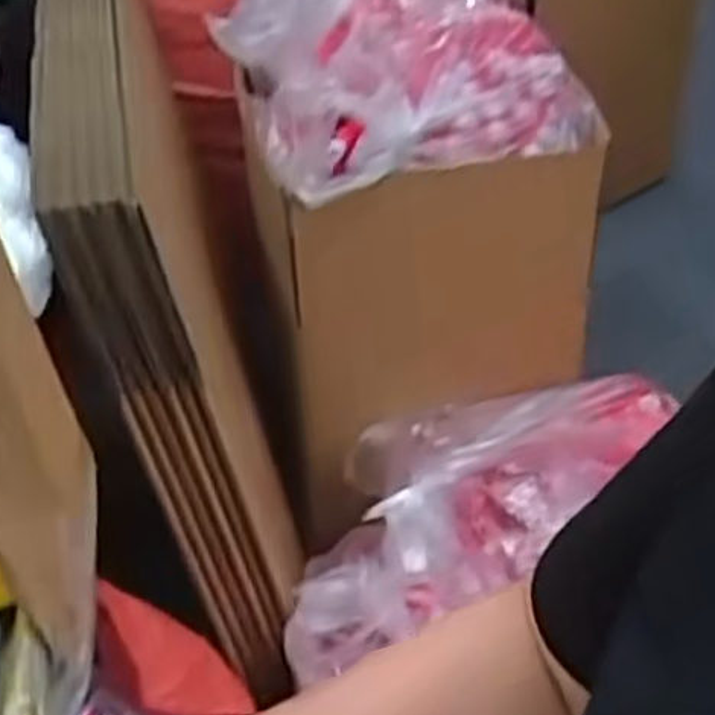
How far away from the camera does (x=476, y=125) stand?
1284mm

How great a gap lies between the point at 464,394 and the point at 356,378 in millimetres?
187

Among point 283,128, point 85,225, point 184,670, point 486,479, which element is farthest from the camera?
point 283,128

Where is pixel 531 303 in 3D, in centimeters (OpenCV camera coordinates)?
(23.9, -7.3, 150.2)

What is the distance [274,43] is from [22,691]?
1102mm

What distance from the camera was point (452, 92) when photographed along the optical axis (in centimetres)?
129.7

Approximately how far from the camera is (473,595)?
1095 mm

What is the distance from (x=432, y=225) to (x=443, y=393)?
330mm

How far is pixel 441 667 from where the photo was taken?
40.3 centimetres

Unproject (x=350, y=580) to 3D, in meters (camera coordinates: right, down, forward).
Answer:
(-0.007, 0.224, 1.070)

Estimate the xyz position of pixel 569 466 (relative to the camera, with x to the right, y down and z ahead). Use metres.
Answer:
(0.227, 0.117, 1.158)

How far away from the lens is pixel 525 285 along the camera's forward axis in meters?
1.474

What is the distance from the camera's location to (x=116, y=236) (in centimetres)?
82.4

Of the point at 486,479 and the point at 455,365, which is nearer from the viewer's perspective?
the point at 486,479

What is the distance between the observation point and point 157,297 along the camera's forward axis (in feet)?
2.888

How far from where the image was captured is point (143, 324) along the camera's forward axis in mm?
885

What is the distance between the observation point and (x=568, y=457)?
46.00 inches

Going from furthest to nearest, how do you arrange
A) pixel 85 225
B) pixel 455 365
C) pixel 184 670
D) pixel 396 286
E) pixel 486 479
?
1. pixel 455 365
2. pixel 396 286
3. pixel 486 479
4. pixel 184 670
5. pixel 85 225

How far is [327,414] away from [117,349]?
68.6cm

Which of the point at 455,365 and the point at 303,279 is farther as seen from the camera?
the point at 455,365

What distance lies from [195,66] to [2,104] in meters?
0.462

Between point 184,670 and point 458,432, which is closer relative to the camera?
point 184,670

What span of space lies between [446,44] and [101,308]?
652 millimetres
